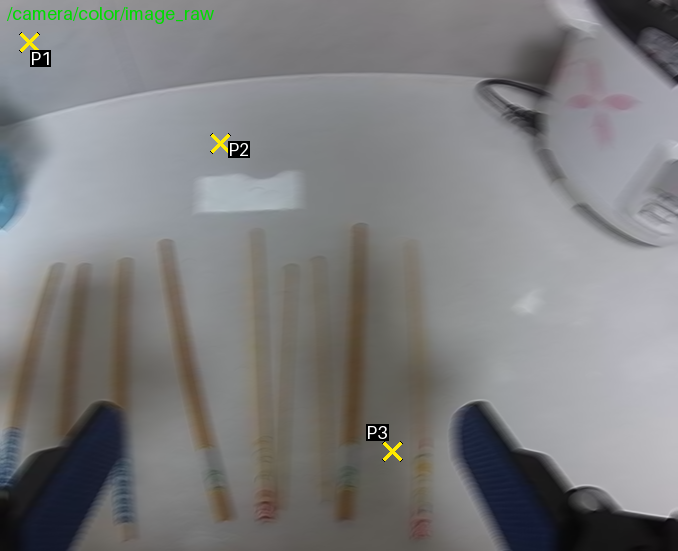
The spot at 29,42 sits 34.6 centimeters from the camera.
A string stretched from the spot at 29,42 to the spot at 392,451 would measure 55.8 centimeters.
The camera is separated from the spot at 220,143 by 42.0 centimeters.
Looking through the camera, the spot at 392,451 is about 28.9 centimeters away.
